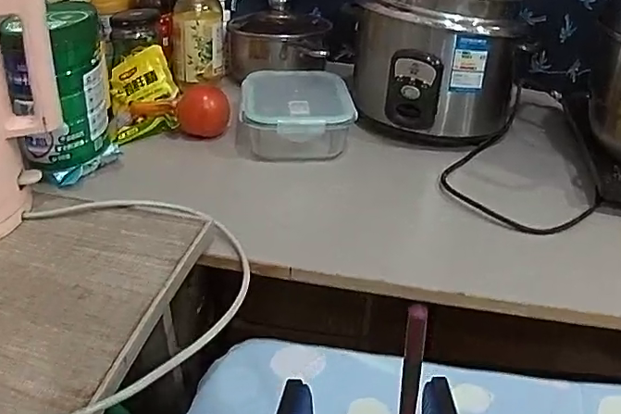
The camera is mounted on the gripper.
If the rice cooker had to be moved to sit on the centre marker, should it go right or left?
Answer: left
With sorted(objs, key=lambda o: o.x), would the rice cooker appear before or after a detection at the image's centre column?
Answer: after
